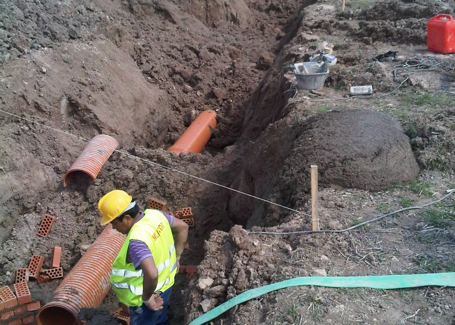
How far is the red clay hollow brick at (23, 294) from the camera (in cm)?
493.4
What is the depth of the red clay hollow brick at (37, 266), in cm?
545.7
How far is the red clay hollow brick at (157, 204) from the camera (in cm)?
619.1
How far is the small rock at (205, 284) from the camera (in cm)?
347.5
